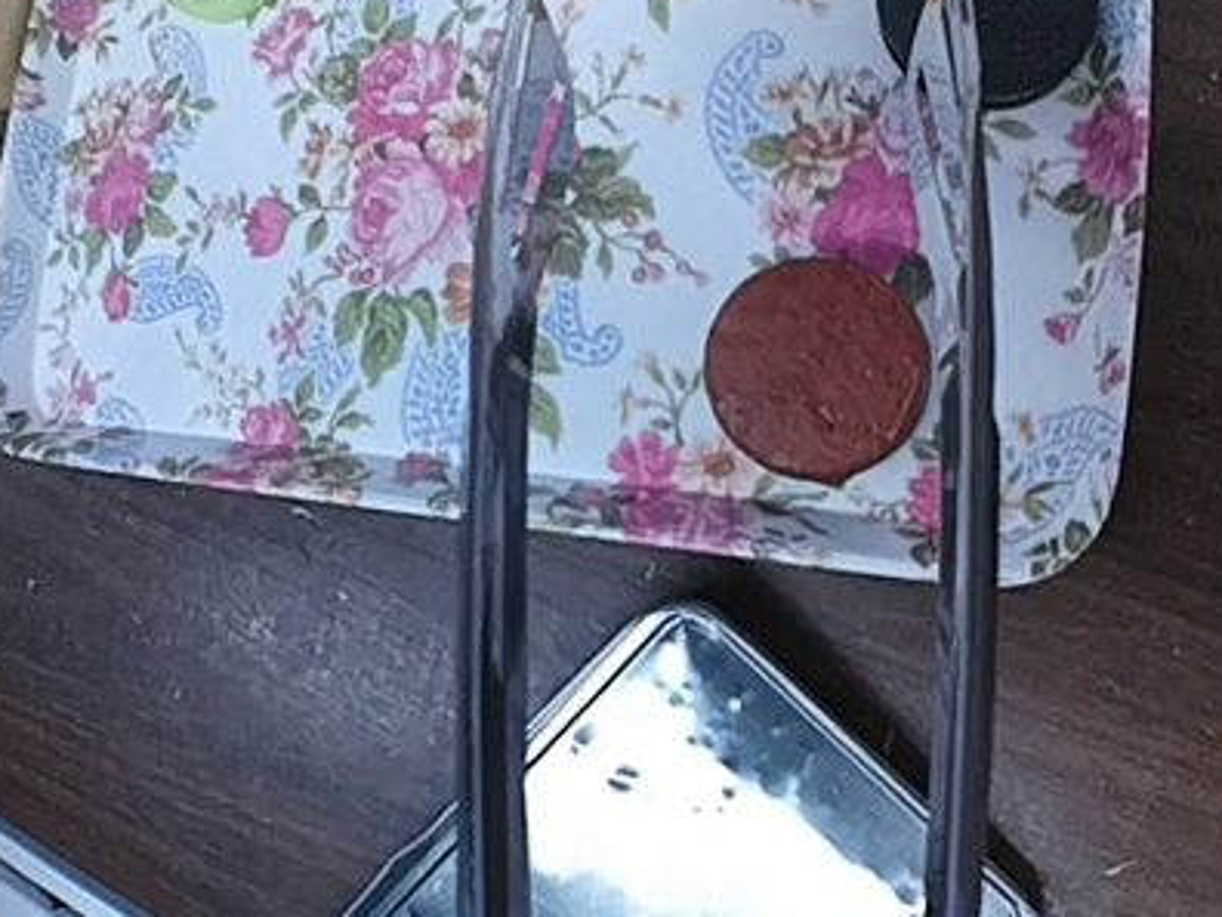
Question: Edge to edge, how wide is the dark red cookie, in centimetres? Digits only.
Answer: 4.4

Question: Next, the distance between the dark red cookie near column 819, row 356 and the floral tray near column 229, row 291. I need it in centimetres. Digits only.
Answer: 15.1

